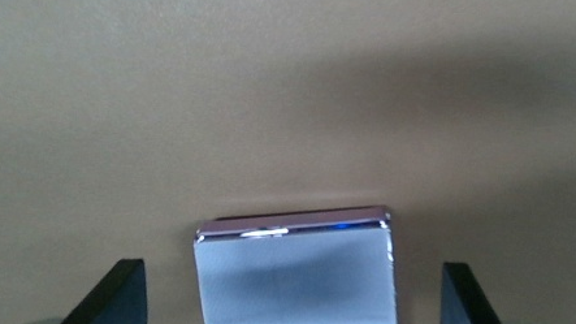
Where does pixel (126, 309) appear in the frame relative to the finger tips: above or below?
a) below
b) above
a) below
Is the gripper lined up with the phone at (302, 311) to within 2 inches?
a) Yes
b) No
a) Yes
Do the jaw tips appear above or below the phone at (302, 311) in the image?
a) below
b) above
b) above
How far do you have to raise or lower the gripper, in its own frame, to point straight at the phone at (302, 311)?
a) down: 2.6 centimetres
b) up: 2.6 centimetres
a) down: 2.6 centimetres
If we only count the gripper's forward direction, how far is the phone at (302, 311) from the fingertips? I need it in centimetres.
2.2 centimetres
